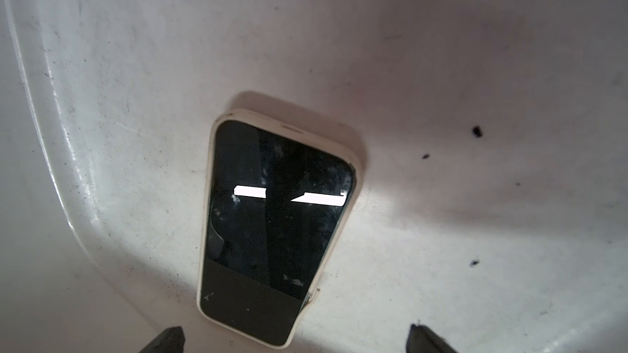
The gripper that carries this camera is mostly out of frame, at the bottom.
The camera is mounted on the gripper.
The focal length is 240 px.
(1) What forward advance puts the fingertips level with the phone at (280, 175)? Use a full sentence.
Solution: The forward offset of the phone at (280, 175) from the gripper's fingertips along the tool axis is 5.1 cm.
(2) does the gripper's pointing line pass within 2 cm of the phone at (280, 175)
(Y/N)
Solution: N
